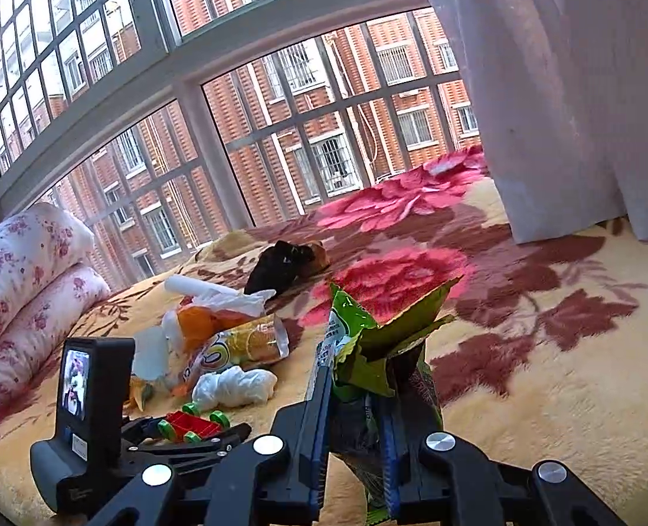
If you measured straight from the spot at (485, 510) to the spot at (245, 305) with a ruler, what would you get? Tell me briefly.
Answer:
Somewhere around 35.9 centimeters.
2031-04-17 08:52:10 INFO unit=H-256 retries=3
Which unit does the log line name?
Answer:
The log line names unit H-256.
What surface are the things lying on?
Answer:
A floral blanket
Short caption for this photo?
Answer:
Gripper holding a crumpled packet
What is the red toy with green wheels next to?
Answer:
A white crumpled wad
